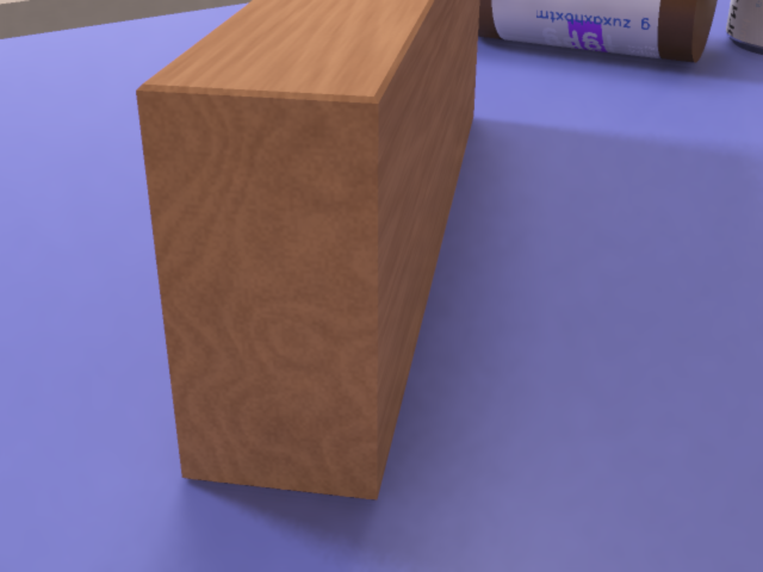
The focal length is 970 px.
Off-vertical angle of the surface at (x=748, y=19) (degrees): 0
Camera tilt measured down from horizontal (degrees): 28
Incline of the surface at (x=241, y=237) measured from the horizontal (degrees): 90
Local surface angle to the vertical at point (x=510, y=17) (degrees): 29
